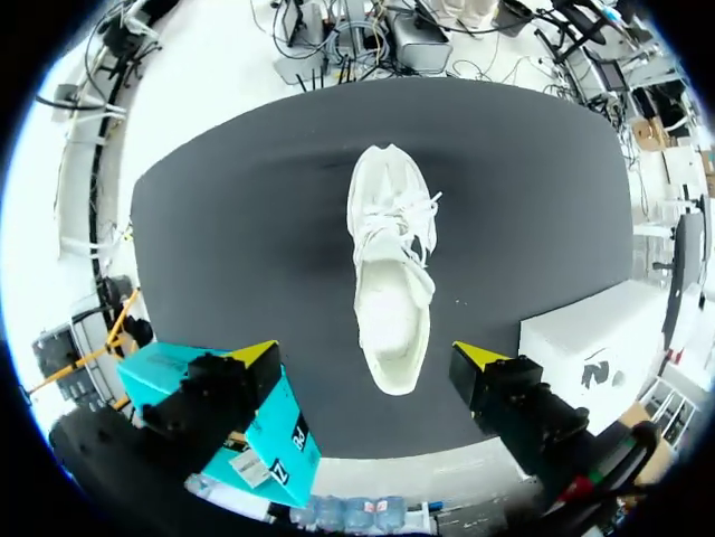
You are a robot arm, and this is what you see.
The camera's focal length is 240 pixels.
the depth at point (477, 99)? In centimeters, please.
27.2 centimeters
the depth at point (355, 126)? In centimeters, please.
29.6 centimeters
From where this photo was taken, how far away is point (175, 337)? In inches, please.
15.1 inches
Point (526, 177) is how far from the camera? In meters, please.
0.283 meters
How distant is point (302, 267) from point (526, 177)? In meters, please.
0.373 meters
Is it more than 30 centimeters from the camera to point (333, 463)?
yes
